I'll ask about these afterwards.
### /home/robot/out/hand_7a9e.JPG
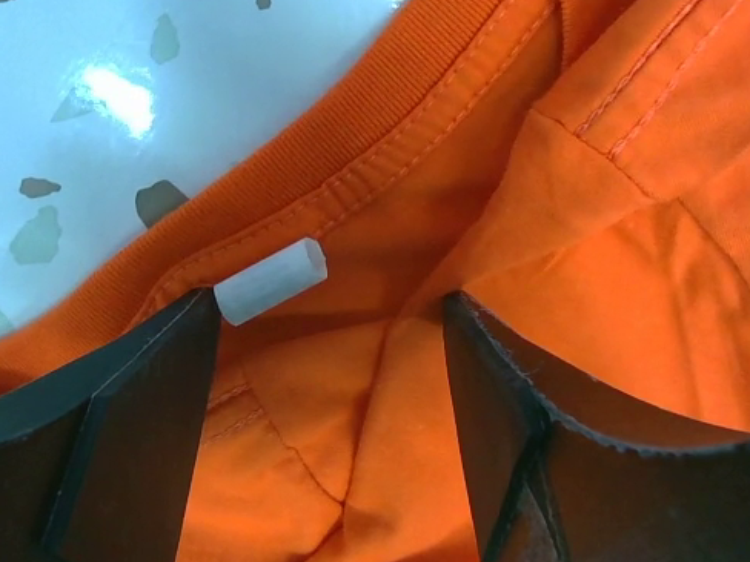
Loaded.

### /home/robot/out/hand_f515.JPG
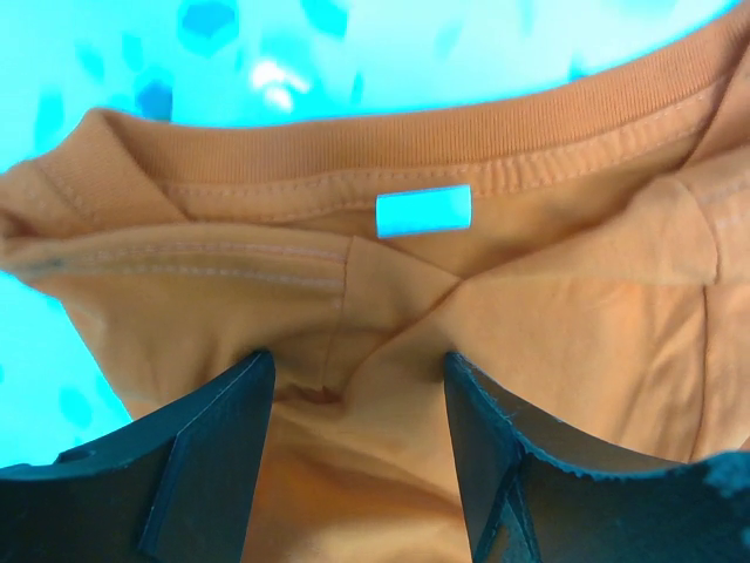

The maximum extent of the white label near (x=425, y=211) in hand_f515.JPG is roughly 1 inch.
